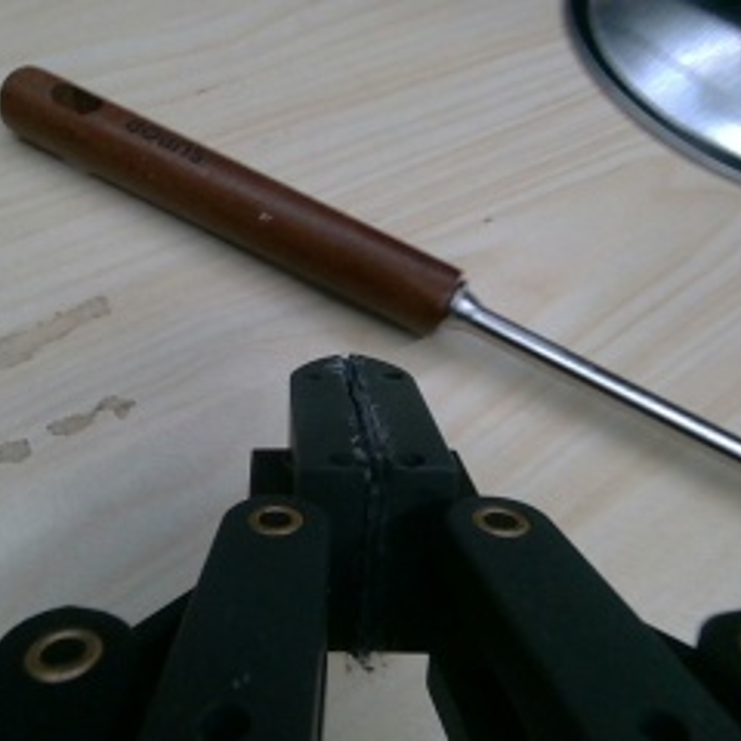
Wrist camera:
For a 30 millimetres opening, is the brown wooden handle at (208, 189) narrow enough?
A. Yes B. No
A
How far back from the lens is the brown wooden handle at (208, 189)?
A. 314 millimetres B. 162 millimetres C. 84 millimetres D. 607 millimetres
B
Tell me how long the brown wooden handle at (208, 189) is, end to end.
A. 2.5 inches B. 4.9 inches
B
